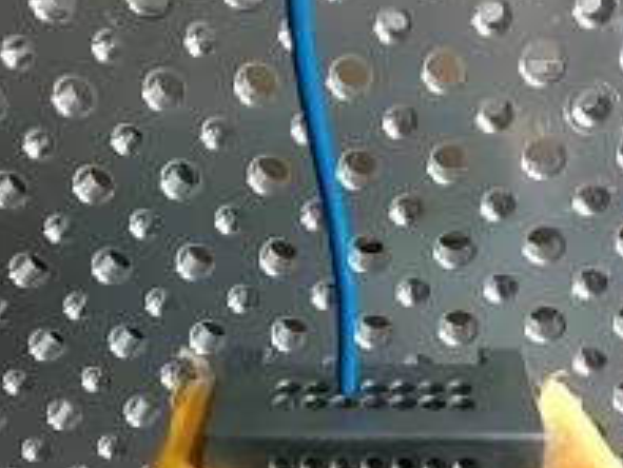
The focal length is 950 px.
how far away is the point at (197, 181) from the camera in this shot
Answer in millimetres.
I'd say 219 mm.

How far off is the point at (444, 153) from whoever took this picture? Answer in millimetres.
It's roughly 211 mm from the lens.

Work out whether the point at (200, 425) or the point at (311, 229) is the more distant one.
The farther one is the point at (311, 229).

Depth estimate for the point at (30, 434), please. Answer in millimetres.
Roughly 246 mm from the viewpoint.

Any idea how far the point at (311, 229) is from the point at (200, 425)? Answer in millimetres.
That's roughly 96 mm.

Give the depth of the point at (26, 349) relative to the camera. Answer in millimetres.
237 mm from the camera.

